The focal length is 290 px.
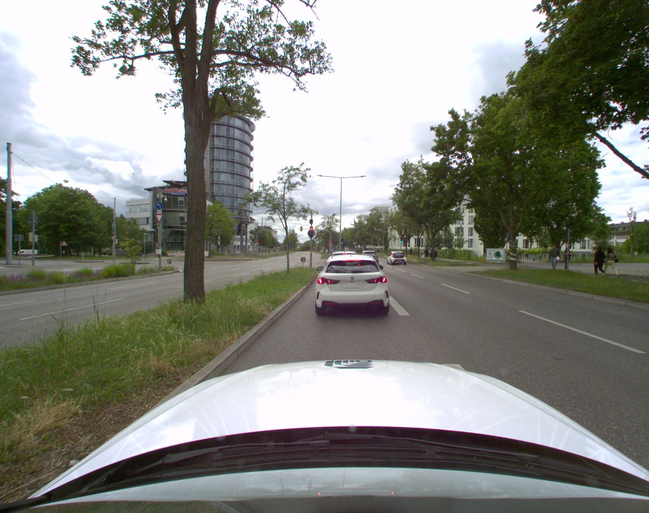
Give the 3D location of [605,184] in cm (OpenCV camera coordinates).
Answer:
(2829, -714, 2705)

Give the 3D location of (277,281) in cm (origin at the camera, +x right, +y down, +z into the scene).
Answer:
(-205, 110, 1334)

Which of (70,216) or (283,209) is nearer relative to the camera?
(283,209)

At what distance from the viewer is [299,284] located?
1173cm

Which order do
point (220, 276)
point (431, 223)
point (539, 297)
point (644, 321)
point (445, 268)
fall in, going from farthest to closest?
point (431, 223), point (445, 268), point (220, 276), point (539, 297), point (644, 321)

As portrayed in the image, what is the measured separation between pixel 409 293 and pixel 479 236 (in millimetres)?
26662

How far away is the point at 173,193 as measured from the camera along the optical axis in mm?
66088

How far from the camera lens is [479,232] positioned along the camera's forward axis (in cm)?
3153

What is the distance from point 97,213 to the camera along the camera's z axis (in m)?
54.9

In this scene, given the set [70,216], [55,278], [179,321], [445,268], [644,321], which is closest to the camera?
[179,321]

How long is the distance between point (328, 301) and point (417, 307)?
2.63 metres

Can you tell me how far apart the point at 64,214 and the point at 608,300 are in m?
65.2

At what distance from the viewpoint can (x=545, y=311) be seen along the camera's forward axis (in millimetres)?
6836

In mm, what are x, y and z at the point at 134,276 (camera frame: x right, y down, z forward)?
(-12100, 1270, 19663)

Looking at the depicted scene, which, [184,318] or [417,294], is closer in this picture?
[184,318]

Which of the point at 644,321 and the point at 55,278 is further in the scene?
the point at 55,278

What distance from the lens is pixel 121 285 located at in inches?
601

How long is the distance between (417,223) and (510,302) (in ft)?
86.4

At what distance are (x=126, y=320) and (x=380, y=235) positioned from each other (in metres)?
61.3

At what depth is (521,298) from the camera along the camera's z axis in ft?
28.3

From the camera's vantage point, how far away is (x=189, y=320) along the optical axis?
17.3 feet

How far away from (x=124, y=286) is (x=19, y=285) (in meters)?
3.66

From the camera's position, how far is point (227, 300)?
7.57 meters
